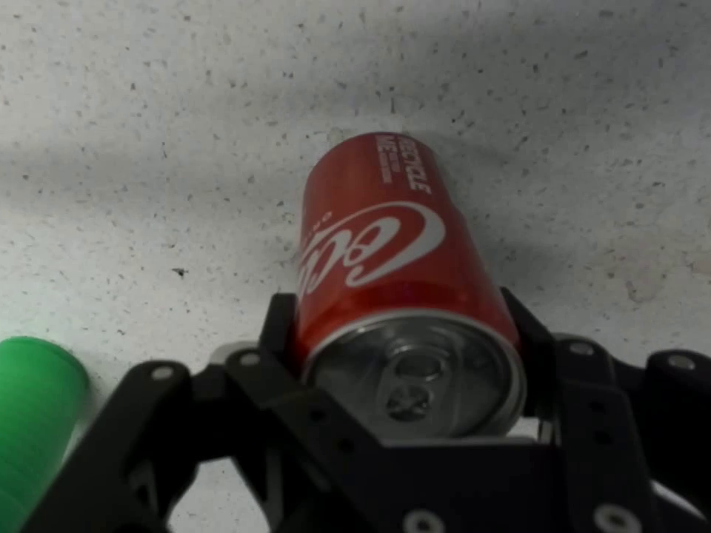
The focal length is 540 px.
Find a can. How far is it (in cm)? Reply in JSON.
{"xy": [404, 324], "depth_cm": 11.9}
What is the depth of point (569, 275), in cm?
23.4
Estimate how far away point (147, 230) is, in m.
0.244
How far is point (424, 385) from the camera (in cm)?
12.9
